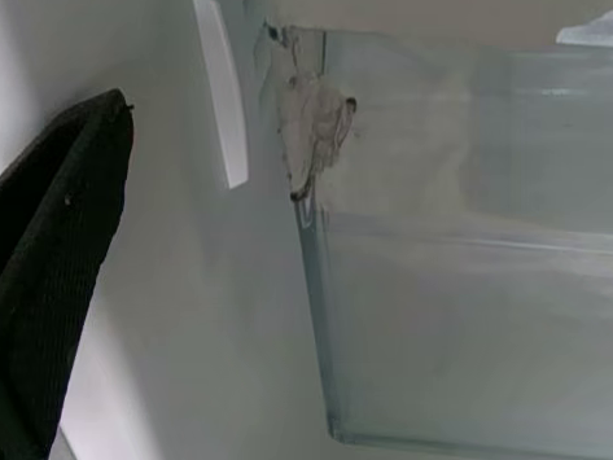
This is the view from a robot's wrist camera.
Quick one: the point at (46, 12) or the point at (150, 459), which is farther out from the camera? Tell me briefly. That's the point at (150, 459).
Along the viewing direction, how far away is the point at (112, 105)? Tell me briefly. About 12.4 centimeters from the camera.
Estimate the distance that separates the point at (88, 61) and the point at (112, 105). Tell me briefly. Best guess: 1.1 centimeters.
